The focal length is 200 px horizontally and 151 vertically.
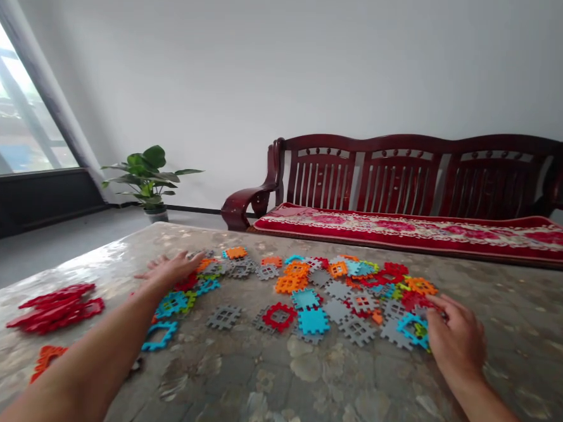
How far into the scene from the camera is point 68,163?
5.418 m

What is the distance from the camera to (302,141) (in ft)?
4.309

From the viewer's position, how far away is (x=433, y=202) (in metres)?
1.172

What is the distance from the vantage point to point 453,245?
0.789 metres

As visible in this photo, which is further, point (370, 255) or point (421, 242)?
point (421, 242)

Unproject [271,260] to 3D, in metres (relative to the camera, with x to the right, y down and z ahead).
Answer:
(-0.025, 0.181, 0.565)

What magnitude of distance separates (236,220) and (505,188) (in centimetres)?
156.6

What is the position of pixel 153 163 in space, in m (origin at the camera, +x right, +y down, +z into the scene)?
(-1.021, -0.512, 1.695)

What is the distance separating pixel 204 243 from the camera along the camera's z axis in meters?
0.679

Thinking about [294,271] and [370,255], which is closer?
[294,271]

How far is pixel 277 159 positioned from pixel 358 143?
21.68 inches

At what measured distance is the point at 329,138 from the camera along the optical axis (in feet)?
4.166

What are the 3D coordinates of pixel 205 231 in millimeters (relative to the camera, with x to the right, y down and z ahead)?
(-276, 100, 773)

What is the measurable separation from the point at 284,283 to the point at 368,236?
0.569m

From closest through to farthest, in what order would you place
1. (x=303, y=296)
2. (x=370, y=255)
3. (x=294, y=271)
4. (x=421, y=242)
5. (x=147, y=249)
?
1. (x=303, y=296)
2. (x=294, y=271)
3. (x=370, y=255)
4. (x=147, y=249)
5. (x=421, y=242)

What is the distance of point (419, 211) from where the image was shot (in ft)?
3.964

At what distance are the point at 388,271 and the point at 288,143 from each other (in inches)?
47.31

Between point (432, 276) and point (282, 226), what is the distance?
66.4cm

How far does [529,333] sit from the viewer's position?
1.058 feet

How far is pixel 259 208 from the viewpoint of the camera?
4.139ft

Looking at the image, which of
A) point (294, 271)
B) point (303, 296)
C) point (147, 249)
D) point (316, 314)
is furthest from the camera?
point (147, 249)

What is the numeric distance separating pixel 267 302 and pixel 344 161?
3.897 ft

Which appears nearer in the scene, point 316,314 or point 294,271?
point 316,314
